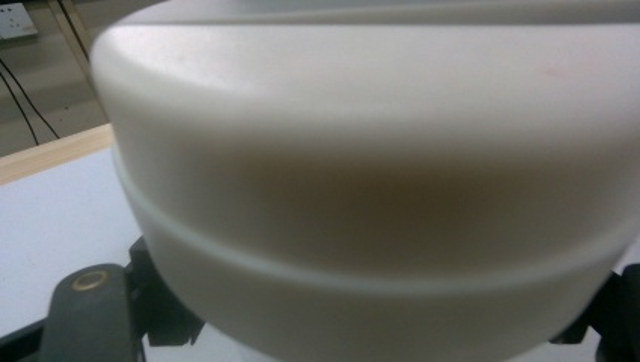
(1) How do the surface at <73, 59> and the surface at <118, 249> compare, which is closer to the camera?
Solution: the surface at <118, 249>
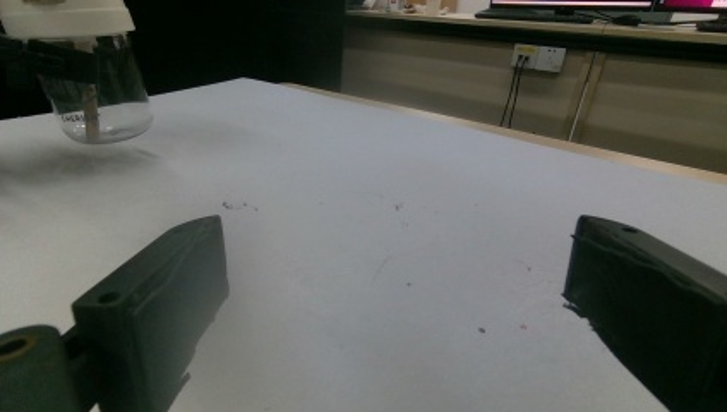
(2) How do the jar at <91, 95> and the surface at <292, 285> compare, which is closer to the camera?
Solution: the surface at <292, 285>
